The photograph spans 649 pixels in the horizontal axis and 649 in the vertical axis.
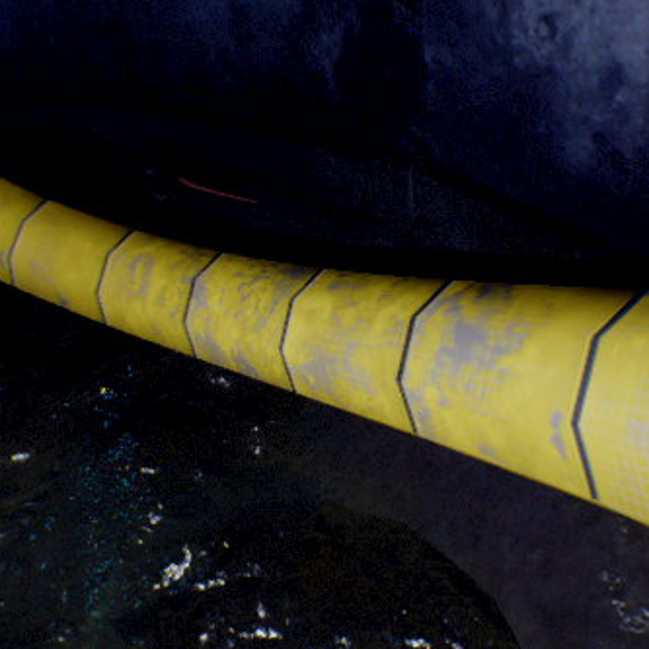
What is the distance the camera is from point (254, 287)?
75.6 inches

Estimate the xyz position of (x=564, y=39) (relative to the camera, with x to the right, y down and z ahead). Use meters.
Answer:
(0.62, -0.74, 1.61)

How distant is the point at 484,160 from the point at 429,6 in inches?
21.3

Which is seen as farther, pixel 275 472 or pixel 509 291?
pixel 275 472

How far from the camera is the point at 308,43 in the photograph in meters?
2.59

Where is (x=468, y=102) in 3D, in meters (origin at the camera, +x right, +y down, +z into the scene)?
(0.48, -0.74, 2.06)

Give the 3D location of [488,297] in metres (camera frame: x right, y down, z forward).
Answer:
(0.35, -0.06, 1.37)

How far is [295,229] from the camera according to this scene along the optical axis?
9.08ft

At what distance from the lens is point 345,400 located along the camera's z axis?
1.67 m

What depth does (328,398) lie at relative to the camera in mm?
1739

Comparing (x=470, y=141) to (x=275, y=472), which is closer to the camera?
(x=275, y=472)

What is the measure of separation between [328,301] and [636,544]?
0.91 meters

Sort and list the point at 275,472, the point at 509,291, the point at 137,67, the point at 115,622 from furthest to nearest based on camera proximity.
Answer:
1. the point at 137,67
2. the point at 275,472
3. the point at 115,622
4. the point at 509,291

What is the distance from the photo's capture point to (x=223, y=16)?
2.95 m

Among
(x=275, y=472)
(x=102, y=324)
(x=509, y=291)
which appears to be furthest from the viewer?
(x=102, y=324)

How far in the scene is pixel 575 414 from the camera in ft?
3.47

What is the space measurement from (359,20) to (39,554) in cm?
211

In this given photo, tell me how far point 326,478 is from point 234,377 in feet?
1.67

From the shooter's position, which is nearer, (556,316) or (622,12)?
(556,316)

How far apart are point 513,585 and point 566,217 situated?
1.03 metres

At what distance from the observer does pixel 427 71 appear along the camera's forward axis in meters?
2.20

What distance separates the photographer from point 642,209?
1.60 m

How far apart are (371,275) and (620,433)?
85cm
